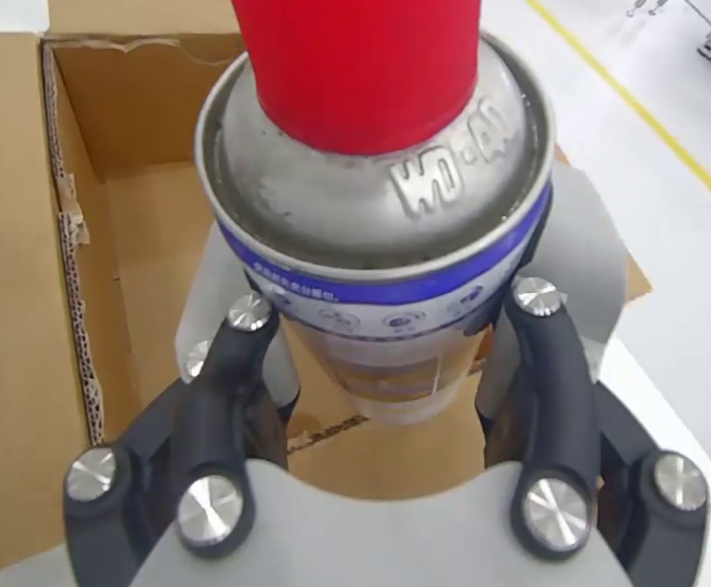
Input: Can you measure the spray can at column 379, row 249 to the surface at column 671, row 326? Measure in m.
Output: approximately 1.677 meters
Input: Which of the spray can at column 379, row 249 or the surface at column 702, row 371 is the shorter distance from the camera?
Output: the spray can at column 379, row 249
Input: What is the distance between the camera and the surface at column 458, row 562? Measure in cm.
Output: approximately 6.1 centimeters
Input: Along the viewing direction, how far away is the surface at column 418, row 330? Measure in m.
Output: approximately 0.091 meters
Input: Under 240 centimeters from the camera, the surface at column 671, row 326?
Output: yes
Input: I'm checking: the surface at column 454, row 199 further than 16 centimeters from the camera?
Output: no
